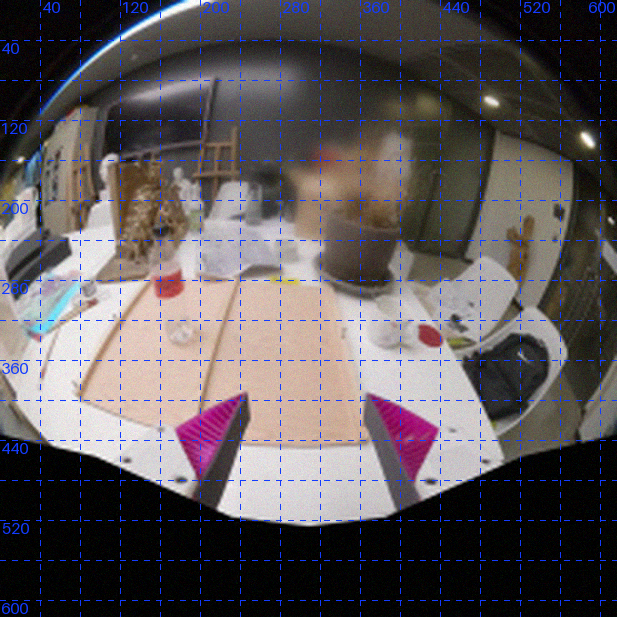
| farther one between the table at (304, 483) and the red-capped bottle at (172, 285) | The red-capped bottle |
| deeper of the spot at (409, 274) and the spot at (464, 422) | The spot at (409, 274) |
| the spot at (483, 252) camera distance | 311.2 centimeters |
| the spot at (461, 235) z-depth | 324.8 centimeters |
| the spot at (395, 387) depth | 44.2 centimeters |
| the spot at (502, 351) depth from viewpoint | 75.8 centimeters |
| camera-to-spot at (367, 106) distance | 186.3 centimeters |
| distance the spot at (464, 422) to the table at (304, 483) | 33.6 centimeters |
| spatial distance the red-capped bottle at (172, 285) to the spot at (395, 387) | 46.0 centimeters |
